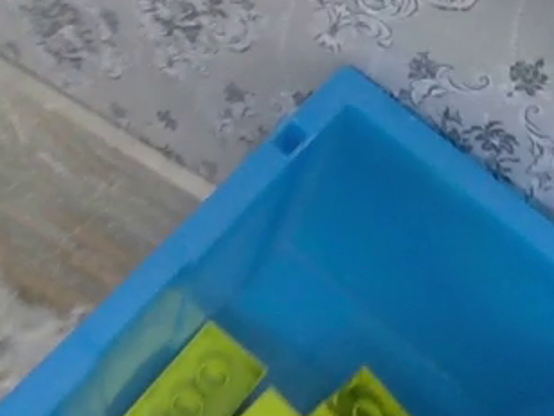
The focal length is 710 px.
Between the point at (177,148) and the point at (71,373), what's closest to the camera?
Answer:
That would be the point at (71,373).
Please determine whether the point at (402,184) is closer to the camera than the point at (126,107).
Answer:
Yes
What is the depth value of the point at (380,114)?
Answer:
Maybe 23.1 centimetres.
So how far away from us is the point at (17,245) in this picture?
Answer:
Roughly 30.4 centimetres from the viewpoint.
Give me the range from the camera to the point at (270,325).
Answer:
30.7 centimetres from the camera.
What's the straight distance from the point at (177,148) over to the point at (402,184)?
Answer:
roughly 13.9 centimetres
